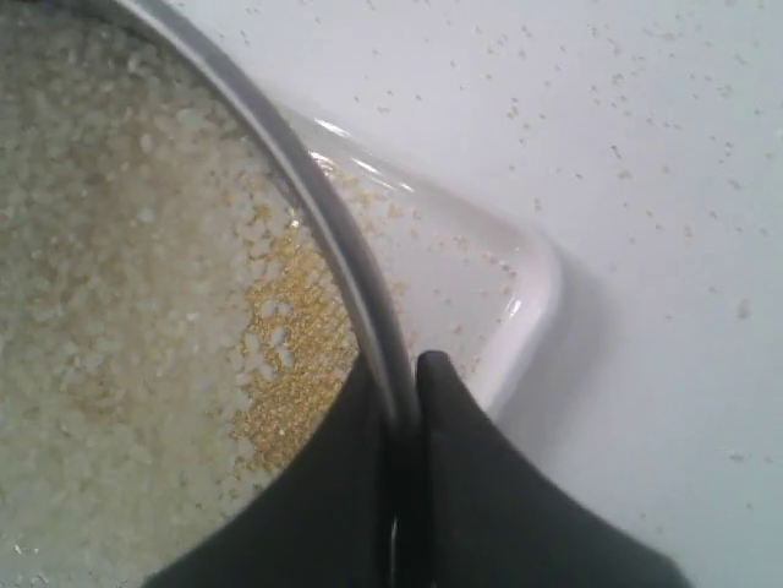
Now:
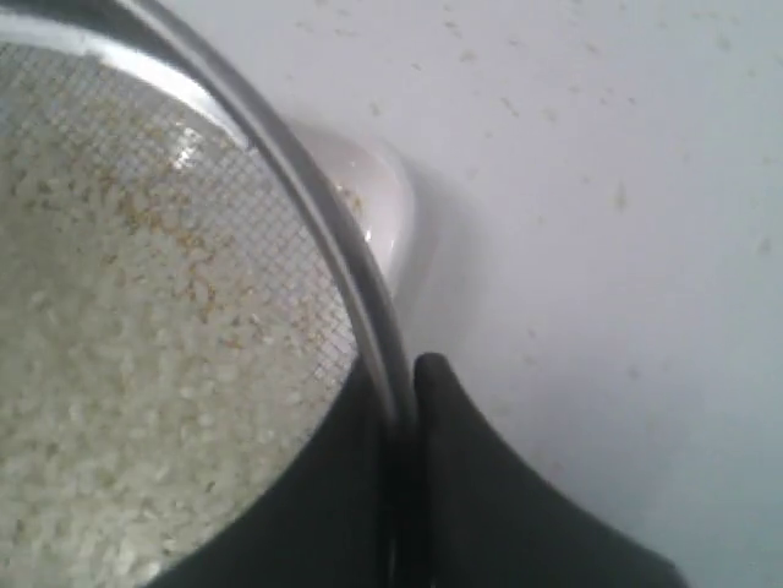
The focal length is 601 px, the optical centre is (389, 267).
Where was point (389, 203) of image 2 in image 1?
[539, 280]
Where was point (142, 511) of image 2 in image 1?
hidden
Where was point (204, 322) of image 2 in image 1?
hidden
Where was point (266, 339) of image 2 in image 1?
hidden
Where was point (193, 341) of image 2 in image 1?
hidden
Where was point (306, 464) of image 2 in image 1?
on the gripper
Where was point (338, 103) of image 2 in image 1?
[507, 194]
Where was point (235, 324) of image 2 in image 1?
hidden
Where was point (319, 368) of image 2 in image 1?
hidden
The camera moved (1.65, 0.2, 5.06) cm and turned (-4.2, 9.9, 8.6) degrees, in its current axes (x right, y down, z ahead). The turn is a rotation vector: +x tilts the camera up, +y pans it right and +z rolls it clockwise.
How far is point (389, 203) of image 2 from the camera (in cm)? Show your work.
Match in image 1: (539, 280)
Lens distortion: small
Corrected for the turn = (539, 280) rotated by (4.2, -9.9, -8.6) degrees = (430, 222)
Shift in x = 430 - 389 = 41 px
Pixels from centre = 430 - 389 = 41 px
Depth = (focal length · move right - pixels from centre · move ahead) / shift = (601 · 1.65 - 41 · 5.06) / 41 = (991.65 - 207.46) / 41 = 784.19 / 41 = 19.1 cm
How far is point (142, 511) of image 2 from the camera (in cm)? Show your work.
Match in image 1: hidden, so can't triangulate
Depth by eye ≈ 12.8 cm
